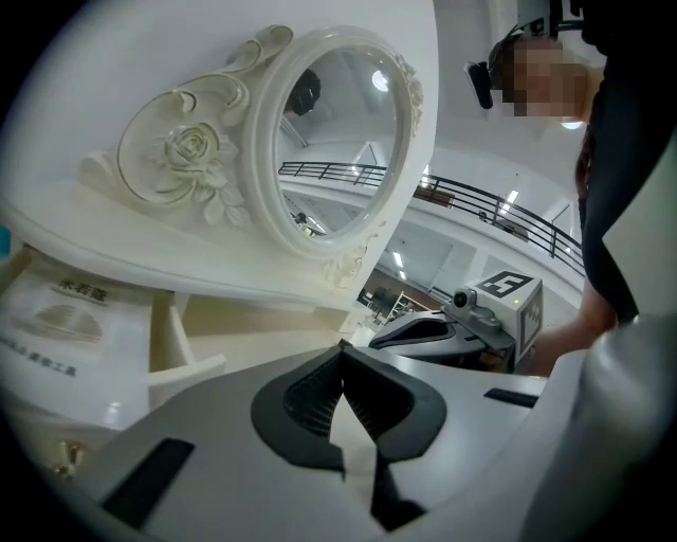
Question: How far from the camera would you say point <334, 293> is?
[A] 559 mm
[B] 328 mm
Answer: [A] 559 mm

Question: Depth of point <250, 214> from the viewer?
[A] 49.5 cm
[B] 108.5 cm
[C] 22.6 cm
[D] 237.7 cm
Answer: [C] 22.6 cm

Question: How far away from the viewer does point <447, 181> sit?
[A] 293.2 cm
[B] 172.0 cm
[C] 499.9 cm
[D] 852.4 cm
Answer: [A] 293.2 cm

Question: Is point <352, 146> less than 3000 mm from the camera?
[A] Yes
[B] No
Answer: [B] No

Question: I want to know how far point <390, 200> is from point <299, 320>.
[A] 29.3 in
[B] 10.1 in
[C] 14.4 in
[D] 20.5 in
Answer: [D] 20.5 in

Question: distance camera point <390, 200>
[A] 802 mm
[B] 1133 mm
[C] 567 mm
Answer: [C] 567 mm

